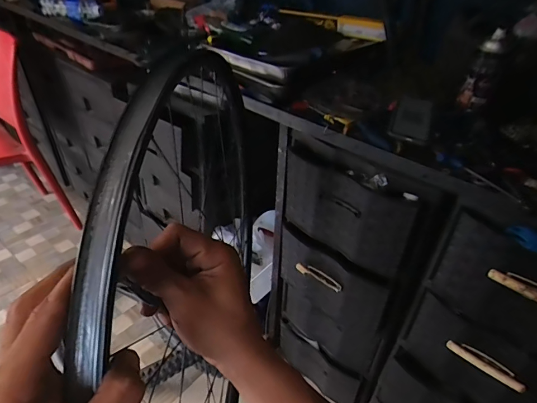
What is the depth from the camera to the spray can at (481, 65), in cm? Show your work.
Edge pixels: (504, 28), (467, 110)
Actual size parallel to the image plane ~ 17.6 cm
Size in the image = sqrt((504 - 467)**2 + (110 - 28)**2) = 90 px
Focal length ~ 380 px
Distance = focal length * actual size / size in the image = 380 * 17.6 / 90 = 74.3 cm
